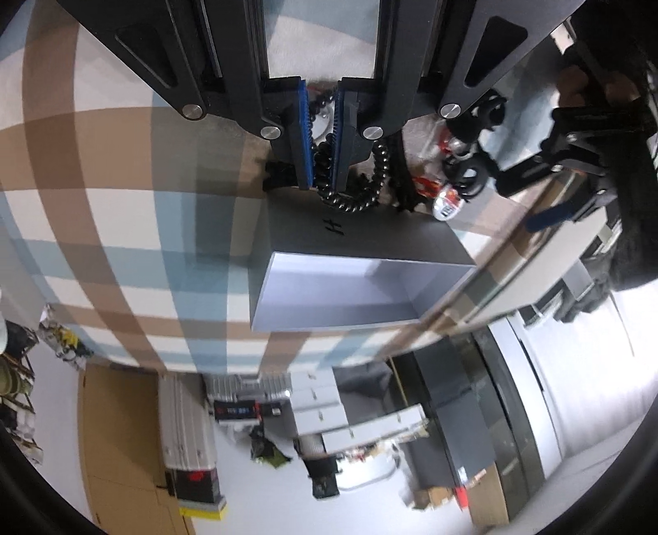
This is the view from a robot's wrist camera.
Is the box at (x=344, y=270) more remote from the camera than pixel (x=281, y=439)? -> No
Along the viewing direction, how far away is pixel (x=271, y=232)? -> The camera is 14.1 cm from pixel (x=271, y=232).
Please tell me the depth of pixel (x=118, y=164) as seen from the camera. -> Its depth is about 12.7 cm.
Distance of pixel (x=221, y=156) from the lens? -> About 14.9 cm.
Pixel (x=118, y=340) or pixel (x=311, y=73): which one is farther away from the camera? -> It would be pixel (x=118, y=340).
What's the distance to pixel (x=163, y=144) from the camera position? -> Somewhere near 13.0 cm.
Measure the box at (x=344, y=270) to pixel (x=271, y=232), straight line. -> About 14.1 cm apart.
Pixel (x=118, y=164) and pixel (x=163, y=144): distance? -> They're about 4.0 cm apart.
